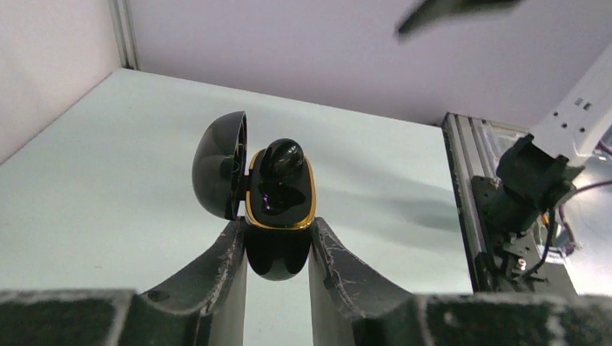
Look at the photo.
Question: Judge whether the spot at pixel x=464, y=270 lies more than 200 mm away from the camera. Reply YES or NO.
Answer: YES

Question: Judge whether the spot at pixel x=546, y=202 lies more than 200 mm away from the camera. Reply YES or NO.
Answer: YES

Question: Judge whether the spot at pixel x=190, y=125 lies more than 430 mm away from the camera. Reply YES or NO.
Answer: YES

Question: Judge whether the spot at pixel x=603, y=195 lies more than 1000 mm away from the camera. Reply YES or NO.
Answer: NO

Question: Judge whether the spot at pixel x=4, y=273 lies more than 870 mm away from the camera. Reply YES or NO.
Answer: NO

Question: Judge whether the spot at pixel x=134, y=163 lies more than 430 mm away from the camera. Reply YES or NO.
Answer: YES

